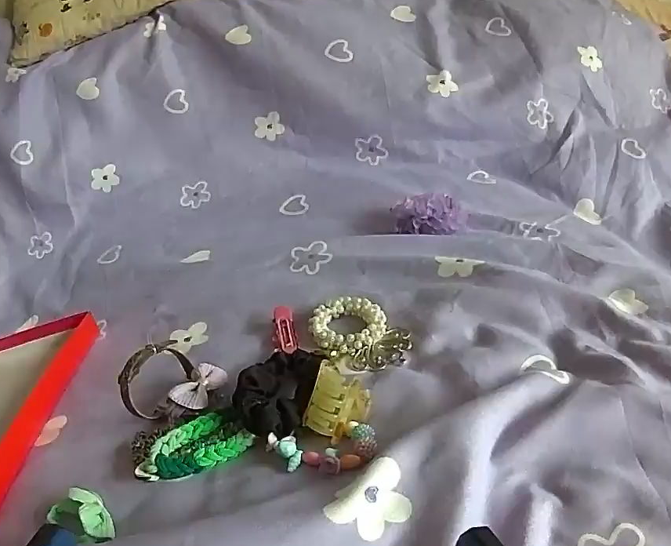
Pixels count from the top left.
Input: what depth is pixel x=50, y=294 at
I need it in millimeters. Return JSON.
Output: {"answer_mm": 559}
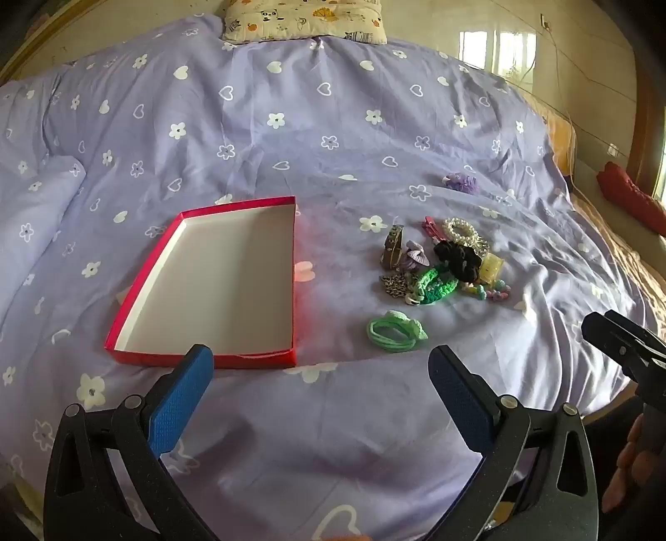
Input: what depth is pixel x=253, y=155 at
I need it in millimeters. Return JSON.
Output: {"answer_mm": 530}
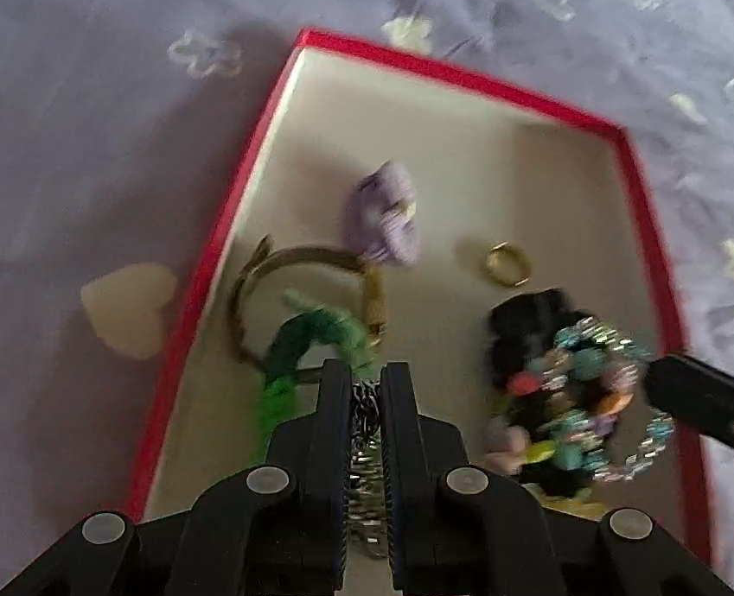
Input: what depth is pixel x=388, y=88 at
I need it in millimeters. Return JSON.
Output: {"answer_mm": 292}
